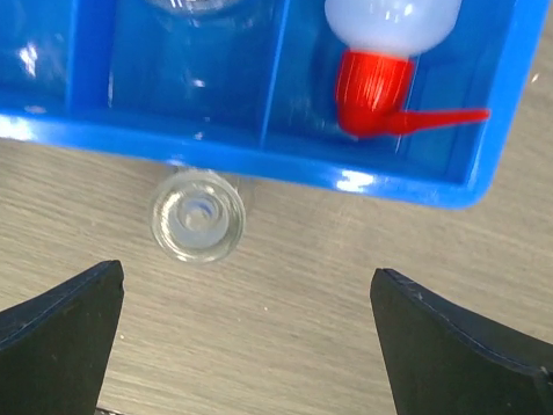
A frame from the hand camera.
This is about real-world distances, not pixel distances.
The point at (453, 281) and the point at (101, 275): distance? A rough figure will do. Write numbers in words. Nine inches
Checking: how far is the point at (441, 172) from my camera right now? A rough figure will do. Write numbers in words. Eight inches
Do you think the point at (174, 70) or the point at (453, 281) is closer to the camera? The point at (174, 70)
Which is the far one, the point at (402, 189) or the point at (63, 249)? The point at (63, 249)
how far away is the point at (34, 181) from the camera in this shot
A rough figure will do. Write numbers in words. Ten inches
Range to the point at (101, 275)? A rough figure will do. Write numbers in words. Five inches
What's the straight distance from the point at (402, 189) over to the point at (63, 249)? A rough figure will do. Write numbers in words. Eight inches
